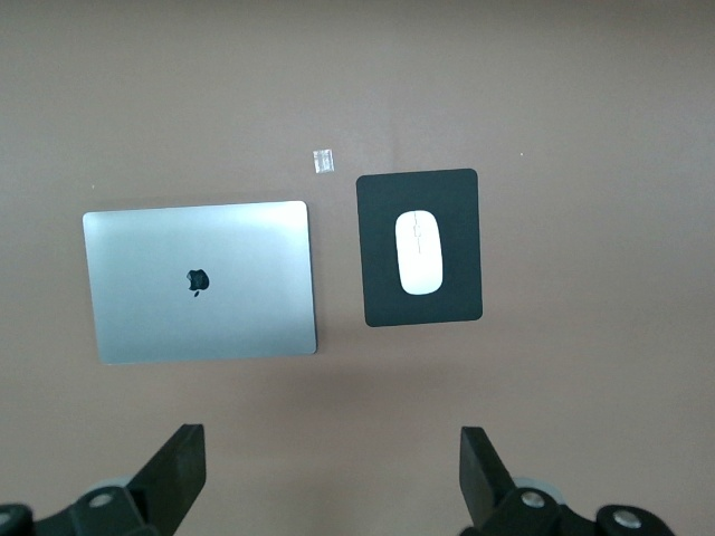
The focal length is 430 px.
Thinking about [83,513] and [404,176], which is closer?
[83,513]

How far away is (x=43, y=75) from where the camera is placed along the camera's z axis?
0.569 metres

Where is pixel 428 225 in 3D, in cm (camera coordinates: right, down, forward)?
(9.0, -6.4, 57.8)

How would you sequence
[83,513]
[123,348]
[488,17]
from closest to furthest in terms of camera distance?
1. [83,513]
2. [488,17]
3. [123,348]

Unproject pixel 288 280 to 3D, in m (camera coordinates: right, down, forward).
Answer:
(-0.098, 0.011, 0.591)

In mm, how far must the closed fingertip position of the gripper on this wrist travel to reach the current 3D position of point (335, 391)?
463

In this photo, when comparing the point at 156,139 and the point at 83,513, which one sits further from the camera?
the point at 156,139

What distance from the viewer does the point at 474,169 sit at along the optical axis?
0.581 m

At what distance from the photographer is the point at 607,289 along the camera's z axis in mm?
597

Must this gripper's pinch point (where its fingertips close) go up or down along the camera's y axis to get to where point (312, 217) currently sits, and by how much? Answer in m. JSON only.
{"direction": "up", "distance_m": 0.138}

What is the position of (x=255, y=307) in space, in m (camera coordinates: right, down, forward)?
(-0.145, 0.048, 0.596)

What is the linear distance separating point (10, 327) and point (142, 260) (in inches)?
8.60

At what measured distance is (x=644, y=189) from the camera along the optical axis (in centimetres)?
58.3

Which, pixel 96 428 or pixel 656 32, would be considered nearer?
pixel 656 32

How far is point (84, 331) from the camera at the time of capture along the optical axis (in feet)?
1.989

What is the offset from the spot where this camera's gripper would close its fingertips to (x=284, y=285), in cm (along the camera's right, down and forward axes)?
(-9.4, -4.5, 42.8)

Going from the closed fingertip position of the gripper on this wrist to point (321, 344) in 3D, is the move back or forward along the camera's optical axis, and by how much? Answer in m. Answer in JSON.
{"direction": "forward", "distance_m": 0.443}

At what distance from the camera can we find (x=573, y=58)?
565 mm

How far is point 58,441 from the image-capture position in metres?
0.624

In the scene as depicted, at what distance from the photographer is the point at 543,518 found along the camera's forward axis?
0.097 metres

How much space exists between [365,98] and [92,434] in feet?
2.014

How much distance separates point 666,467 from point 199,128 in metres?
0.815

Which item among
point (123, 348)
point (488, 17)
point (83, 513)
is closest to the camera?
point (83, 513)

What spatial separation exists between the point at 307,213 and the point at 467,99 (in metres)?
0.261

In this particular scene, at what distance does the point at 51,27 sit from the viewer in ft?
1.846

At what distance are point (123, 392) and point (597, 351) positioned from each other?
2.217 ft

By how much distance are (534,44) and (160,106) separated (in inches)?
19.75
